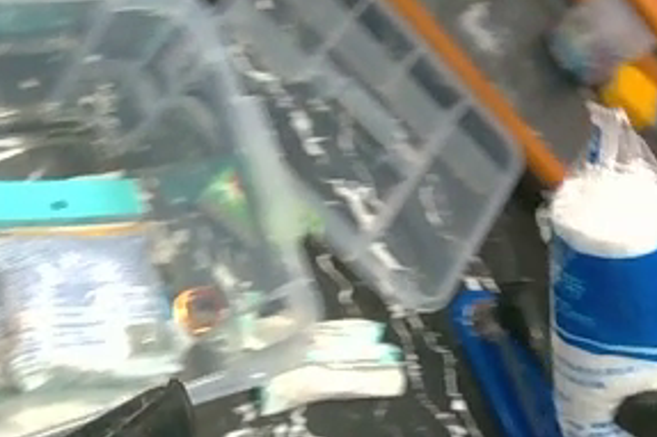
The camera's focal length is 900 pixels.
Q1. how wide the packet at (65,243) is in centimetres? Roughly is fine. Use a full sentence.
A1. The span of the packet at (65,243) from edge to edge is 7 cm.

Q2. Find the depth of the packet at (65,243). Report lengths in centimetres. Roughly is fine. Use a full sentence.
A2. Seen from the camera, the packet at (65,243) lies at a depth of 38 cm.

